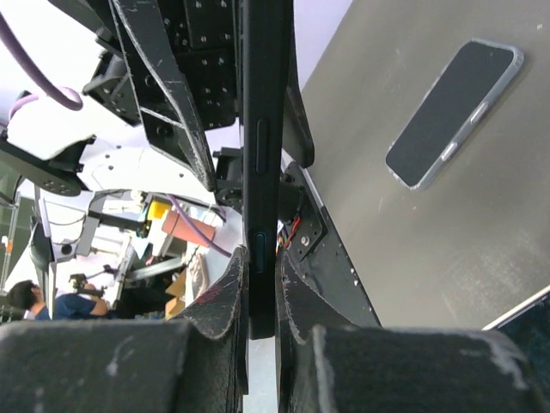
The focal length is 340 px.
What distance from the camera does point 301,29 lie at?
2.169 feet

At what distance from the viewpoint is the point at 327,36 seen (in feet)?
2.231

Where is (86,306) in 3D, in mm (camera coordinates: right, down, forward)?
(-1425, 734, 2520)

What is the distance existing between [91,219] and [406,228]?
745 millimetres

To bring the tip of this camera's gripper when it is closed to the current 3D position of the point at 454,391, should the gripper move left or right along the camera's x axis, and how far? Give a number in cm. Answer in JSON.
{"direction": "right", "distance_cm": 2.0}

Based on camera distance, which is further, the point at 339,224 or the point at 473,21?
the point at 339,224

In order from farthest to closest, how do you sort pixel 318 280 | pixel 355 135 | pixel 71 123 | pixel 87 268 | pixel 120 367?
pixel 87 268 → pixel 355 135 → pixel 318 280 → pixel 71 123 → pixel 120 367

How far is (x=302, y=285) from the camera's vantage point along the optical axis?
0.100 m

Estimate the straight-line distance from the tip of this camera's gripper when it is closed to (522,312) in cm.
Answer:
19.3

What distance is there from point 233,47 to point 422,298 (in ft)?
0.861

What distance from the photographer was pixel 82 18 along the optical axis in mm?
254

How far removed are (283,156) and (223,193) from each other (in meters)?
0.249

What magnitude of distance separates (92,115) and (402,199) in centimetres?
34.6

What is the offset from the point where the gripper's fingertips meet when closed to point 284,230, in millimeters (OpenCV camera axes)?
(19, 14, 411)

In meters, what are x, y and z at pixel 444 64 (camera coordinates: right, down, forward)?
(0.187, -0.160, 0.367)

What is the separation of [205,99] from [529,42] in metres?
0.283

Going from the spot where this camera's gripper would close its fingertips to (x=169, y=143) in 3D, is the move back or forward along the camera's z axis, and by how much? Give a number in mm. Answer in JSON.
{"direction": "forward", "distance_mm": 62}

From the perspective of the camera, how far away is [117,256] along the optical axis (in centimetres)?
354.9

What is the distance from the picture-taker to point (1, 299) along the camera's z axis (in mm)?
2513

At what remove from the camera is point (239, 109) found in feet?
0.735

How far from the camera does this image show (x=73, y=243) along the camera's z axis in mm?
811

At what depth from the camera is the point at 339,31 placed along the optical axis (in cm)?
62.5

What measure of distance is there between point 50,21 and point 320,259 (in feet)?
2.027

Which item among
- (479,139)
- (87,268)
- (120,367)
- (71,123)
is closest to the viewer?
(120,367)

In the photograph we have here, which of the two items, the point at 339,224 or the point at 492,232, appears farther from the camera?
the point at 339,224

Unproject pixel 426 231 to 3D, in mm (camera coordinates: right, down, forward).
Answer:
(147, 22, 325)
